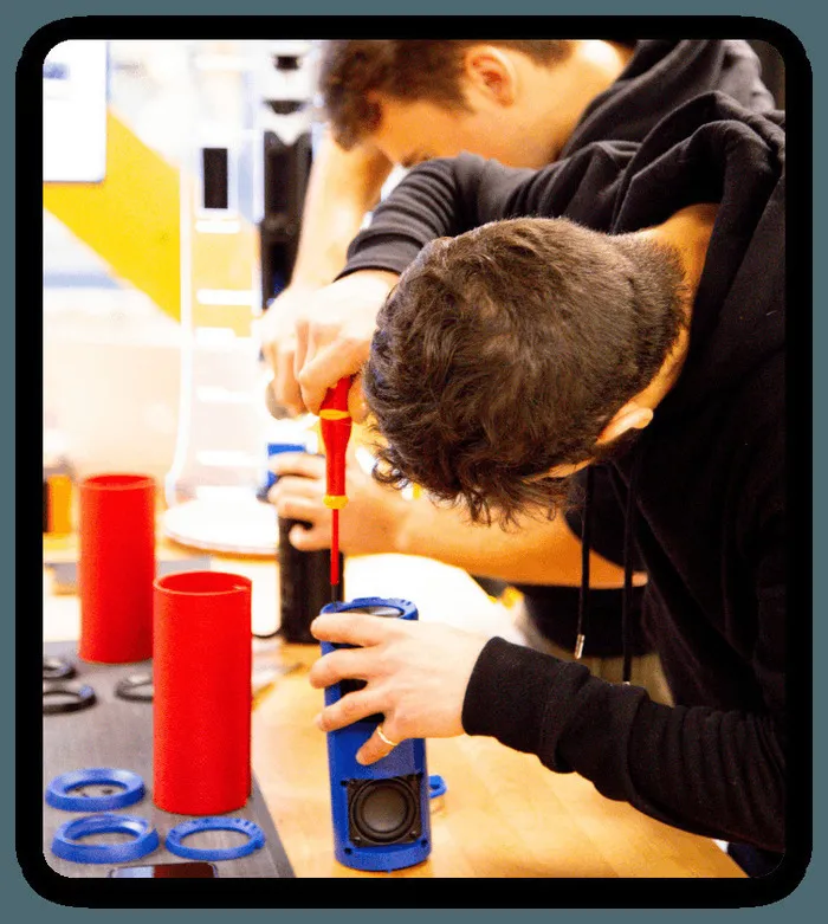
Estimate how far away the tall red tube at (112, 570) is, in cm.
186.1
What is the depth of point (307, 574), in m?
1.876
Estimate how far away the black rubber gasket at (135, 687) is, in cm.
182.3
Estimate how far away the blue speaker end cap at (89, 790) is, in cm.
165.5
